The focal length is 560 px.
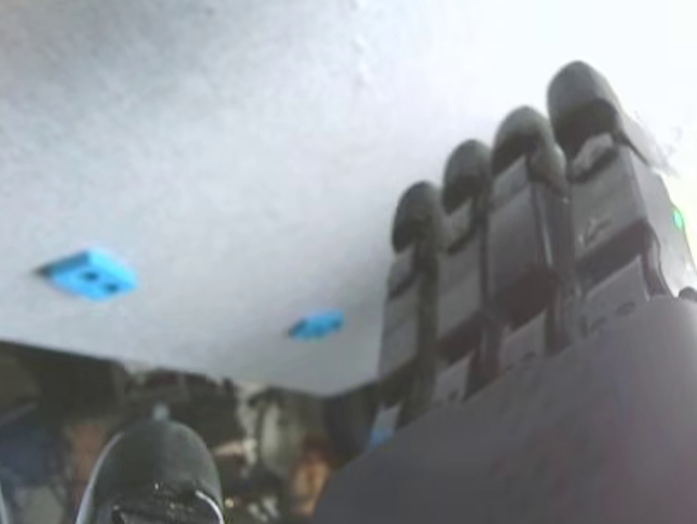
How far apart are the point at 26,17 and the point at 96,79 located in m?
0.03

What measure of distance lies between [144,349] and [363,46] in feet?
1.04

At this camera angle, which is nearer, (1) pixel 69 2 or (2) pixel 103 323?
(1) pixel 69 2

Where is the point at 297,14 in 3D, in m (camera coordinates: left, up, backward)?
(0.017, 0.089, -0.218)

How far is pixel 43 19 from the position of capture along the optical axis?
0.629ft

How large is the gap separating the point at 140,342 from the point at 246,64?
28.2cm

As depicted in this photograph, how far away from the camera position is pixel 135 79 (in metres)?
0.22

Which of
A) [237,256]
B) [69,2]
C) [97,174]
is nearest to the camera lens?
[69,2]

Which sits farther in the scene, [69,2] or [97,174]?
[97,174]

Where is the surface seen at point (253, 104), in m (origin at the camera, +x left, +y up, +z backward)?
(0.039, 0.066, -0.253)

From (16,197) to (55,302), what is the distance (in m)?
0.11

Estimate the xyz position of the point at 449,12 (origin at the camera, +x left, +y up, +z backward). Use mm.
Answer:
(-42, 102, -239)

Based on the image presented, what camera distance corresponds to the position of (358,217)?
0.38m

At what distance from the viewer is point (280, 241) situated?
37.7 centimetres

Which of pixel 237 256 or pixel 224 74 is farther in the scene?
pixel 237 256

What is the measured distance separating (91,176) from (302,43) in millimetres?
109

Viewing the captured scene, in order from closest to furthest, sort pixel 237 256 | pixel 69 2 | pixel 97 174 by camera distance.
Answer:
pixel 69 2
pixel 97 174
pixel 237 256

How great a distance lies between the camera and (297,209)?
0.35 meters

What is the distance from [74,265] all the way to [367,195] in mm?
163

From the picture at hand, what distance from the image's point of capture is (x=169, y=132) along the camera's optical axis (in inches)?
9.99

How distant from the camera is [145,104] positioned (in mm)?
236

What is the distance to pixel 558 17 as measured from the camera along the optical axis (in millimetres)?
261

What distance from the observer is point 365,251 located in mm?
441
